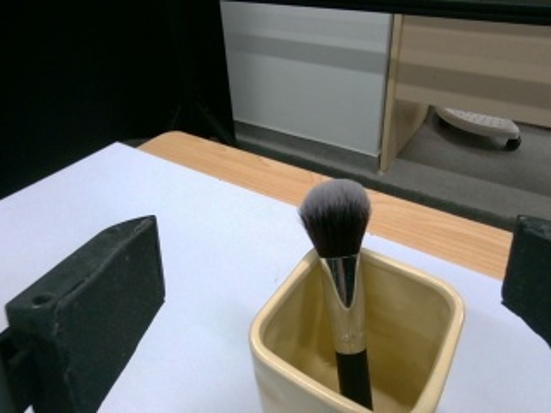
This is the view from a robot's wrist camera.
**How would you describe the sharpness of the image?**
Slightly soft and grainy

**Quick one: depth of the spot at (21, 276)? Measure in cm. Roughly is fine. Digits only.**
36

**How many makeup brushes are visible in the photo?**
There is one makeup brush visible.

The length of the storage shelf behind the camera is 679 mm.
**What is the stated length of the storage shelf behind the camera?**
679 mm

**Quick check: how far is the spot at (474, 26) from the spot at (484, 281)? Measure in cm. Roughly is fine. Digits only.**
108

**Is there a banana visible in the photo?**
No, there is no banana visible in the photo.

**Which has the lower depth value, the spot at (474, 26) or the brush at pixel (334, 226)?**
brush at pixel (334, 226)

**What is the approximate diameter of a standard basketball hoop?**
A standard basketball hoop has an inner diameter of about 46 centimetres (18 inches).

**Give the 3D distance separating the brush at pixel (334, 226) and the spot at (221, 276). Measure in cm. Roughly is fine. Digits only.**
19

